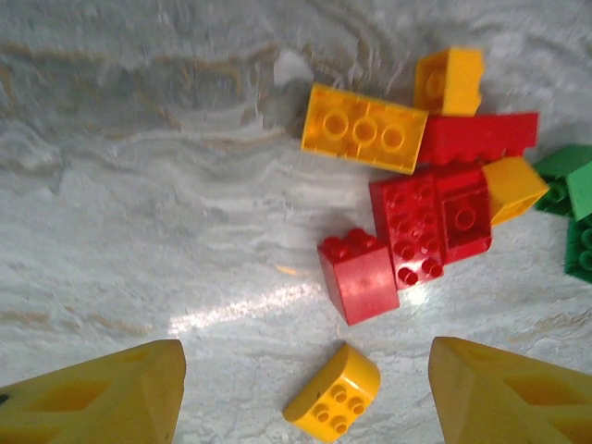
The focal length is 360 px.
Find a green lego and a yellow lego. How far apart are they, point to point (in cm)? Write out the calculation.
Green lego: at (566, 170), depth: about 21.3 cm
Yellow lego: at (342, 390), depth: about 21.9 cm
Difference in the image plane: about 18.8 cm
Depth difference = 21.9 - 21.3 = 0.6 cm
Distance = sqrt(difference in the image plane^2 + depth difference^2) = sqrt(18.8^2 + 0.6^2) = 18.8 cm
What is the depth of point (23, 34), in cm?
16.2
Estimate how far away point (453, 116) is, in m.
0.184
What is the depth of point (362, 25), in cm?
19.4
